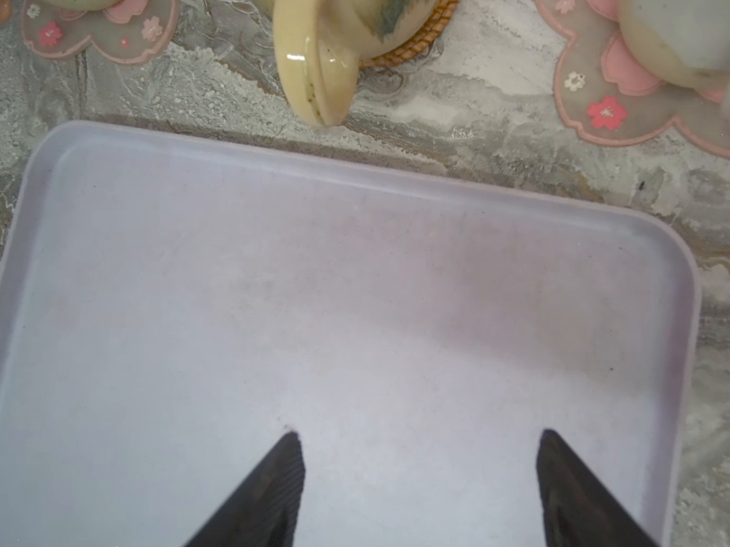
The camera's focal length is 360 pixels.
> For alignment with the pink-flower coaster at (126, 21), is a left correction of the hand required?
Yes
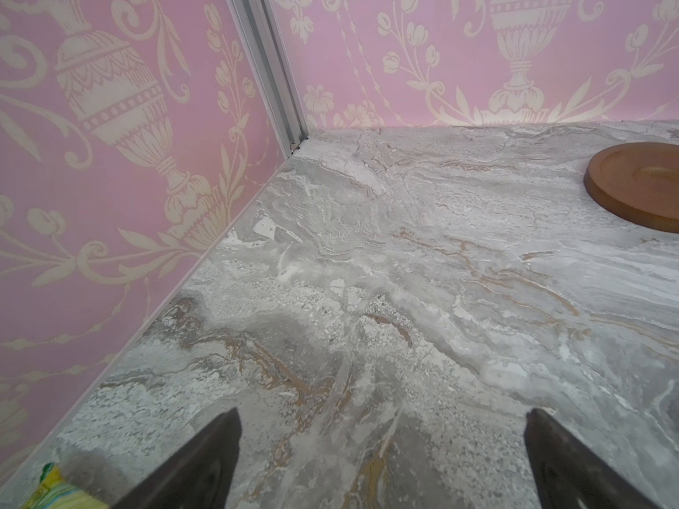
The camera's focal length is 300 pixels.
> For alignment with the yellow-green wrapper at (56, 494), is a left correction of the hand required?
Yes
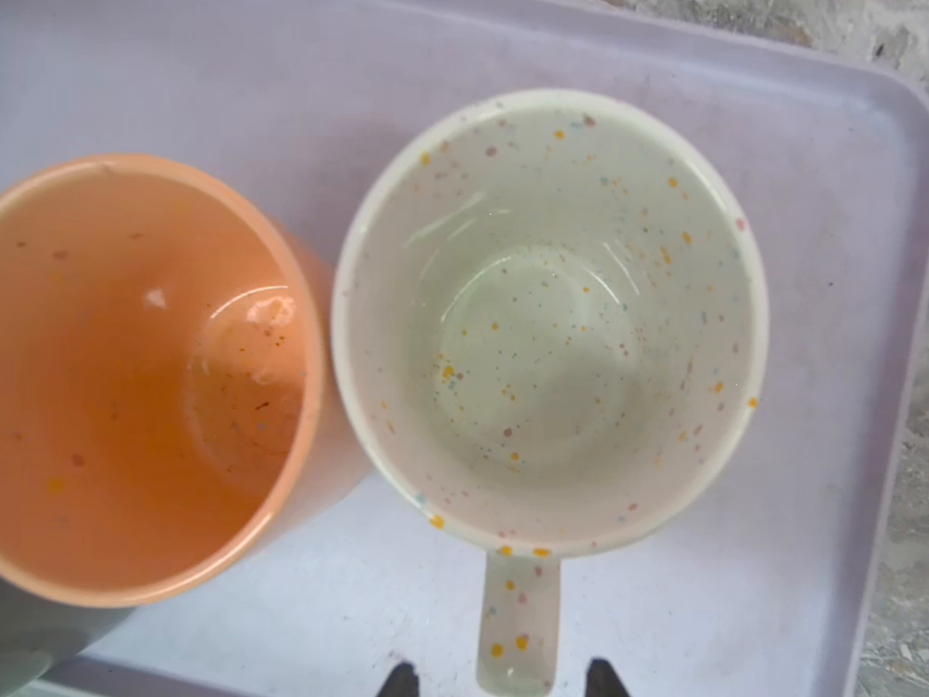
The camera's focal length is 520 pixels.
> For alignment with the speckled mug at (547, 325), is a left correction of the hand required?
No
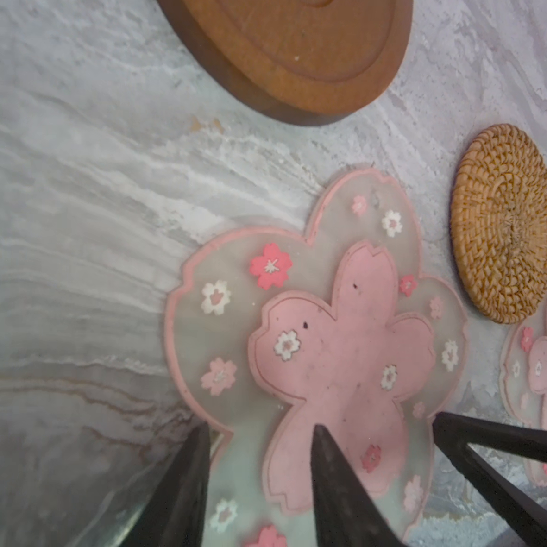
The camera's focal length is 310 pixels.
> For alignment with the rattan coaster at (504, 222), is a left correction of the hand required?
No
